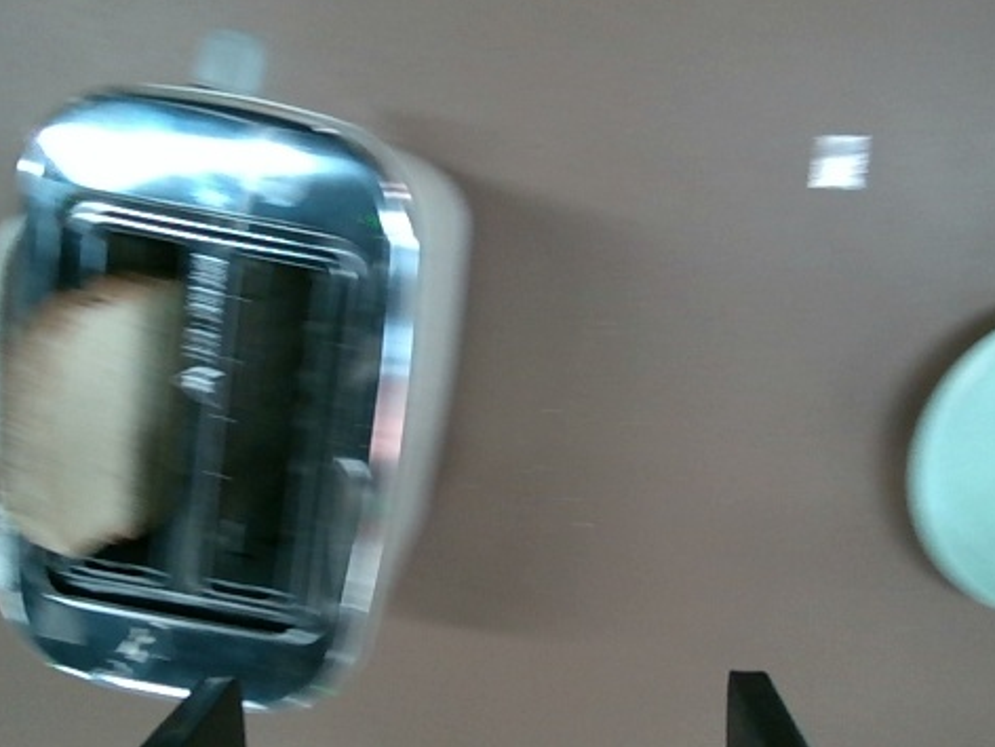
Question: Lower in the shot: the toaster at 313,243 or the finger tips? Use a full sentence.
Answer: The finger tips are lower in the shot.

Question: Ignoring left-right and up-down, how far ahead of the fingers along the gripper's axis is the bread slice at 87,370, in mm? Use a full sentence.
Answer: The remaining forward travel before the fingers are even with the bread slice at 87,370 is 129 millimeters.

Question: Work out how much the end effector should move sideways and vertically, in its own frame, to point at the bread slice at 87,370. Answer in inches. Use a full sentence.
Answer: Aligning the claw with the bread slice at 87,370 in gripper coordinates takes 5.9 inches left and 2.2 inches up.

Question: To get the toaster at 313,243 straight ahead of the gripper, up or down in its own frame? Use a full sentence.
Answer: In the end effector's frame, the vertical direction toward the toaster at 313,243 is up.

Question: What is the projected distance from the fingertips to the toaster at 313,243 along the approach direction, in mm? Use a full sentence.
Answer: Moving straight along its axis, the tool tip reaches the level of the toaster at 313,243 after 145 millimeters.

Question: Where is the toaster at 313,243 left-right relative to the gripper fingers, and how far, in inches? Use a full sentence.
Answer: The horizontal offset in the image from the tool tip to the toaster at 313,243 is 2.9 inches left.

